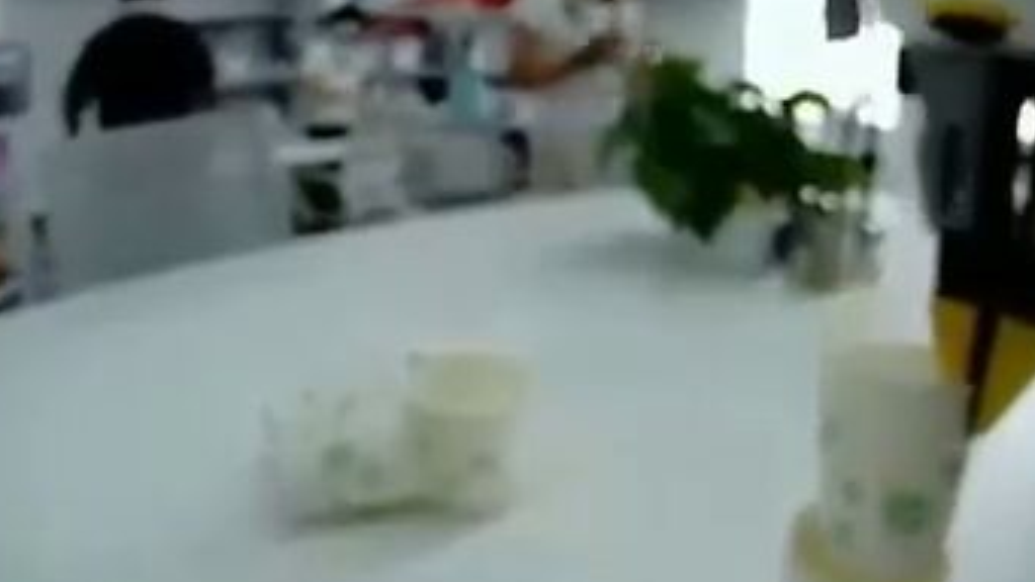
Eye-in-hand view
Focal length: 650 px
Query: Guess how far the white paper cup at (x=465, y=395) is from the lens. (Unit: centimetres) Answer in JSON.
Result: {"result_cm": 39.3}
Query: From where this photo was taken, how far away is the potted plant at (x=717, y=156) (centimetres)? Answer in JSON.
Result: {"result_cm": 77.9}
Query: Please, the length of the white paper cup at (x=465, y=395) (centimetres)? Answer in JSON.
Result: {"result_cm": 10.0}
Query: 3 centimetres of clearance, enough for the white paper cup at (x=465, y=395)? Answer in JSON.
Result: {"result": false}
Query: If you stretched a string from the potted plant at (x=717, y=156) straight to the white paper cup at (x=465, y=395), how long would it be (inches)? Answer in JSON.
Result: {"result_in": 22.1}
